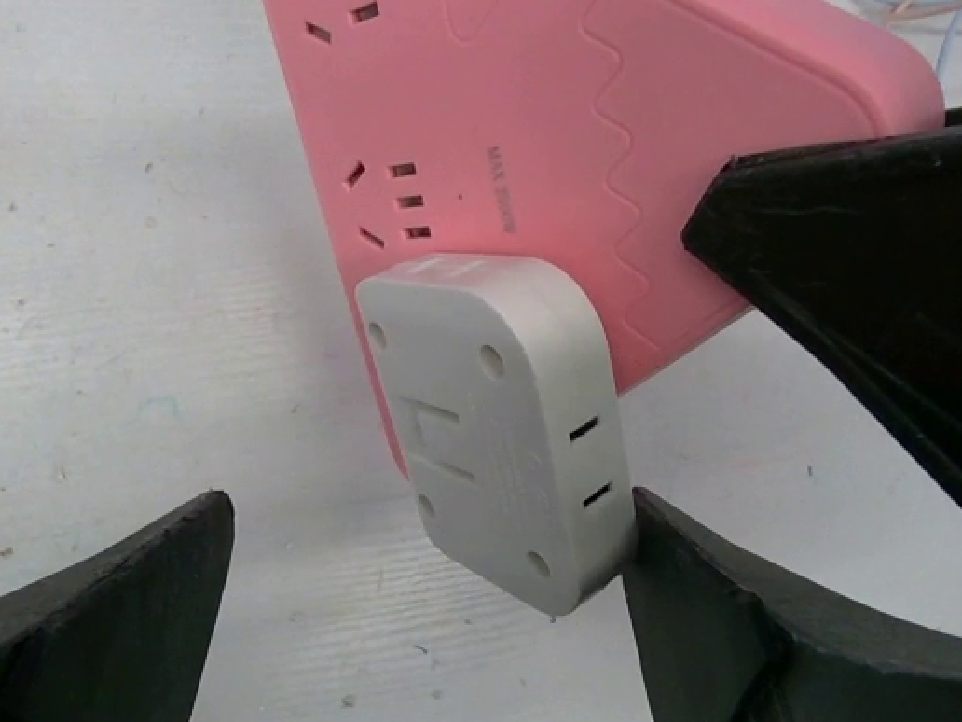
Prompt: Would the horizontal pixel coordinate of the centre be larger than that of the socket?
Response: No.

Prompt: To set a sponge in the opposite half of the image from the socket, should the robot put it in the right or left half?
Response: Left.

